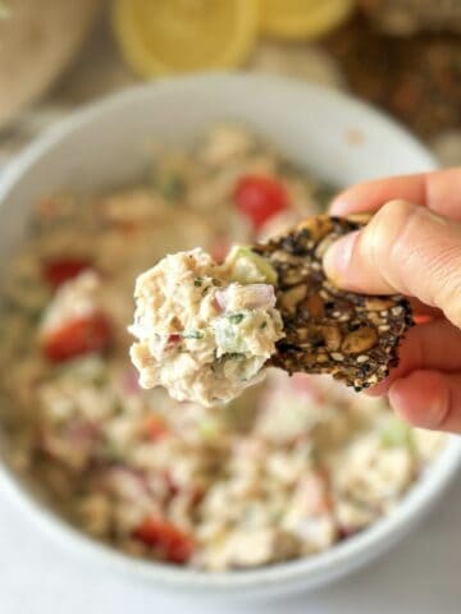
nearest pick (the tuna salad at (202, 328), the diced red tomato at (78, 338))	tuna salad
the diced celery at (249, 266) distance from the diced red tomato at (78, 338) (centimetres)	14
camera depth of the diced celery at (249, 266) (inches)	14
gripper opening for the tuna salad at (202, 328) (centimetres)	4
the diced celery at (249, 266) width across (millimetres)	8
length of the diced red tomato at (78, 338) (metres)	0.02
